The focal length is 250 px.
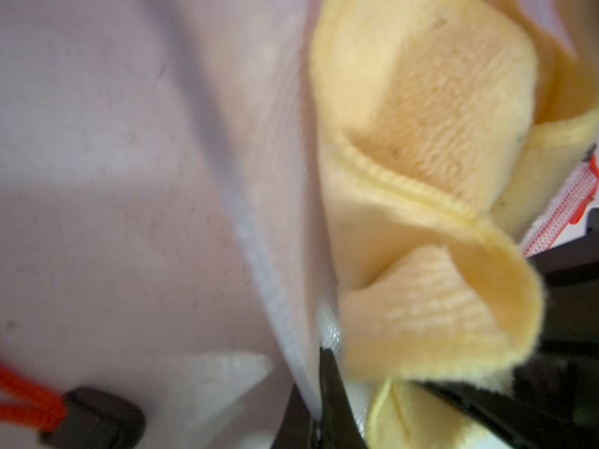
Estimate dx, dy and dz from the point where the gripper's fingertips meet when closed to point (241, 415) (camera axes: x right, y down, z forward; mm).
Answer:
(-26, 13, -7)

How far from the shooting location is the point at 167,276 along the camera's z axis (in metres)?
0.074

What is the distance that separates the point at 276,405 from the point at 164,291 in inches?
2.27

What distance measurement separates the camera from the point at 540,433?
0.076 metres

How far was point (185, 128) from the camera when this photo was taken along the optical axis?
2.81 inches

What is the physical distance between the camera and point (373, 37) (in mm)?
60

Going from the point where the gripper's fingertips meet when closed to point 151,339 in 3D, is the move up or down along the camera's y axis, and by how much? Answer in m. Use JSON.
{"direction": "up", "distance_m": 0.019}

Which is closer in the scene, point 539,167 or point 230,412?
point 539,167

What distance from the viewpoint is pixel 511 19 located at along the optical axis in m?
0.059

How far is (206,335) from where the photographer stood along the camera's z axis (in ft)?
0.267

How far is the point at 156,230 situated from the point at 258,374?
57 millimetres

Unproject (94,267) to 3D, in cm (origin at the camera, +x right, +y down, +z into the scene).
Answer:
(-5.2, 1.0, 6.7)

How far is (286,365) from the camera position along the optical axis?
9.5 centimetres

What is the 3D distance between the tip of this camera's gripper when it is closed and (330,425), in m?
0.034

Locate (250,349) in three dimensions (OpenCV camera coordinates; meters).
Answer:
(-0.017, 0.040, 0.088)

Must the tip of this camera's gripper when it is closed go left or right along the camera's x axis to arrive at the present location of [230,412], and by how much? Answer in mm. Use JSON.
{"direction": "left", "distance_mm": 29}

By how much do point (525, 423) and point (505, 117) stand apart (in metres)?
0.090

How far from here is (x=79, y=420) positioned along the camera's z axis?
2.58 inches

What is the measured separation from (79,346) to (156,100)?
6.3 centimetres

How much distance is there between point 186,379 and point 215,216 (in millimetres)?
48

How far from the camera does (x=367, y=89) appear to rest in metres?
0.061

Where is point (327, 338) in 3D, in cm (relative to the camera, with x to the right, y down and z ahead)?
(1.1, 4.0, 9.4)

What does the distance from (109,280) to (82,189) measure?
2.2 cm

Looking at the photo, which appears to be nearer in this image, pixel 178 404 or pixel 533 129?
pixel 533 129
